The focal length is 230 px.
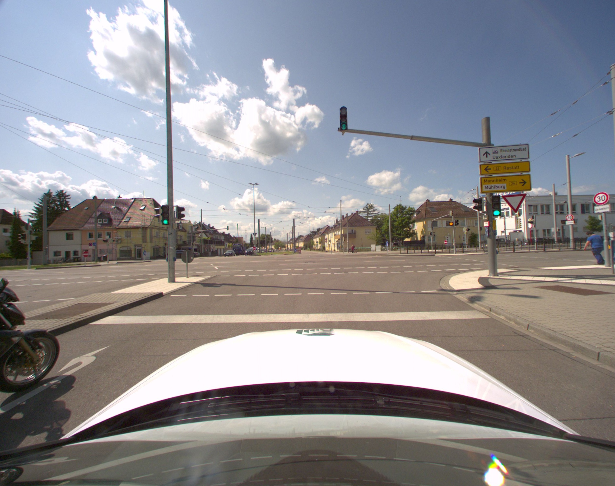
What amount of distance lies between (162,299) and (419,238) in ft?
159

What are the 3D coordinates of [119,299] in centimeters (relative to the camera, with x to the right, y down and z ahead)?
(-514, 152, 616)

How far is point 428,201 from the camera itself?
49.3 meters

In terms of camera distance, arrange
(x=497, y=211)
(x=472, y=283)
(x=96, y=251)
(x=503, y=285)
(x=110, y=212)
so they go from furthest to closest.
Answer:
(x=497, y=211) → (x=110, y=212) → (x=96, y=251) → (x=472, y=283) → (x=503, y=285)

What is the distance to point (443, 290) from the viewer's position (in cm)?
712

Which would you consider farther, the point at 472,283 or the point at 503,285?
the point at 472,283

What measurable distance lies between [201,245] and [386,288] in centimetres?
5474

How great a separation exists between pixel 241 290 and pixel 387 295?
4.70 m

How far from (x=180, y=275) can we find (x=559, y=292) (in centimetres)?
1473

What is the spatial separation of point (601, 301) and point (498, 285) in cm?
225

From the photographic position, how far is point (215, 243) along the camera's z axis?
65.3 metres

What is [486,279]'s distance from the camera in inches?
333

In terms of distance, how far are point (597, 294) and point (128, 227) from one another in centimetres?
5605

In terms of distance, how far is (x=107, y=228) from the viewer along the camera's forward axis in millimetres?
43197

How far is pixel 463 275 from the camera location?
9549mm

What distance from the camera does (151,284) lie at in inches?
358

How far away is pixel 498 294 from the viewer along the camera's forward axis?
607cm

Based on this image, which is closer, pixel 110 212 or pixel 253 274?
pixel 253 274

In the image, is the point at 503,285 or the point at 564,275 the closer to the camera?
the point at 503,285

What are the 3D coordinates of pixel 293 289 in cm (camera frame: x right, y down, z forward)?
(-62, 157, 770)

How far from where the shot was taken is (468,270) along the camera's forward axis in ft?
36.3

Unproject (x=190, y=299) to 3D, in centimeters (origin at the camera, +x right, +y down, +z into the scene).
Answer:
(-343, 162, 651)

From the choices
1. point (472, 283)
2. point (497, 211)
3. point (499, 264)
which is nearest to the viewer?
point (472, 283)
